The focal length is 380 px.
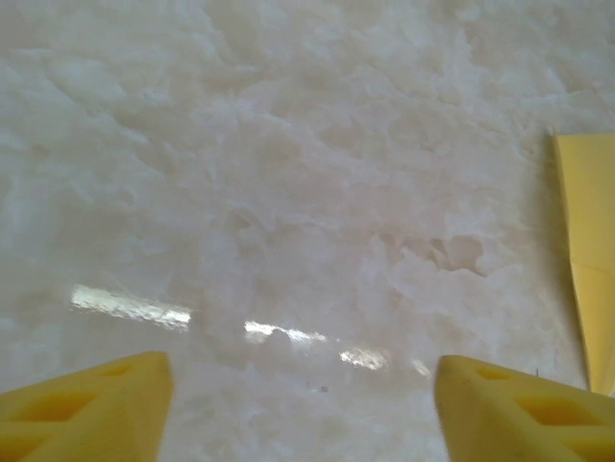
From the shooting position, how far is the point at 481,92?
11.52 inches

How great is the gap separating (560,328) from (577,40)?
251 mm

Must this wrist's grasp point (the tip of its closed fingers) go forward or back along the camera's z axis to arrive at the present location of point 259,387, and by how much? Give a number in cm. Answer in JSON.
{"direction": "forward", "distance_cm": 12.1}

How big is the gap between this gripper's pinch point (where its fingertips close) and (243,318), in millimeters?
132

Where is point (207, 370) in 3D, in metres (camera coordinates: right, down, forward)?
(-0.053, 0.076, 0.211)

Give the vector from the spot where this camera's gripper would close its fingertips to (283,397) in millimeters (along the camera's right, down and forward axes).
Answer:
(-11, 59, 122)

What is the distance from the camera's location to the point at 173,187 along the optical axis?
0.228m

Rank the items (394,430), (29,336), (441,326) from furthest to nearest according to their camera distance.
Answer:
1. (441,326)
2. (394,430)
3. (29,336)

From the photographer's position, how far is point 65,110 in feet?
0.739

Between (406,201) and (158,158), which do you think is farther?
(406,201)

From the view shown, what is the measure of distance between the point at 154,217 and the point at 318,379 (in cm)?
13.6

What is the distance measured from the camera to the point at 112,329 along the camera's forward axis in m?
0.206

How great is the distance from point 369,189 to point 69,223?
0.184 metres

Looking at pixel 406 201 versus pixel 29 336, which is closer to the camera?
pixel 29 336

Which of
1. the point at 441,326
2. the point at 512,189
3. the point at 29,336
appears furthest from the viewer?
the point at 512,189

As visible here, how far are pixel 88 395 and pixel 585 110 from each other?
391mm

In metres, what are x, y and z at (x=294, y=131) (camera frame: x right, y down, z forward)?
(-0.005, -0.069, 0.252)

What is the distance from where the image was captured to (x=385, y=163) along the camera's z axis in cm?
26.1

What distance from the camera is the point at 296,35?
0.269 m

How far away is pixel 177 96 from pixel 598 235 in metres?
0.313

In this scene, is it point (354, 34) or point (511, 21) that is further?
point (511, 21)

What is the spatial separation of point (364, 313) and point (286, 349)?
53 mm

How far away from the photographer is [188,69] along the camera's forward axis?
24.7 centimetres

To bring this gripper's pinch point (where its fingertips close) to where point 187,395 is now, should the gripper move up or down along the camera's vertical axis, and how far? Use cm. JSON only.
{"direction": "down", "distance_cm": 5.4}

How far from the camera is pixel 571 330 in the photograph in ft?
0.863

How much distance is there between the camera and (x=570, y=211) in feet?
0.905

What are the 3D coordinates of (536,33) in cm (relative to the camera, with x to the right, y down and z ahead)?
(20.1, -17.2, 32.0)
